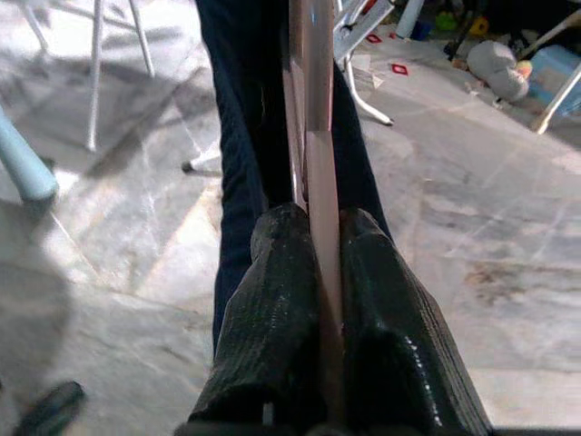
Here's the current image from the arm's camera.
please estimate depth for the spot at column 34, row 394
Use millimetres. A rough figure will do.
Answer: 729 mm.
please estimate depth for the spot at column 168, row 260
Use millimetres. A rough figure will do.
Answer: 942 mm.
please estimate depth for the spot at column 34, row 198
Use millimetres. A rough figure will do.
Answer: 970 mm.
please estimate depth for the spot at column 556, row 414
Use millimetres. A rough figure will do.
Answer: 886 mm.
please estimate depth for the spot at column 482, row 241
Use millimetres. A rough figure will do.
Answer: 1177 mm.
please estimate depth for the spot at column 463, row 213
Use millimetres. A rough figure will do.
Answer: 1238 mm.
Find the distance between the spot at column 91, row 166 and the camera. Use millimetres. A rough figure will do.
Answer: 1074 mm.
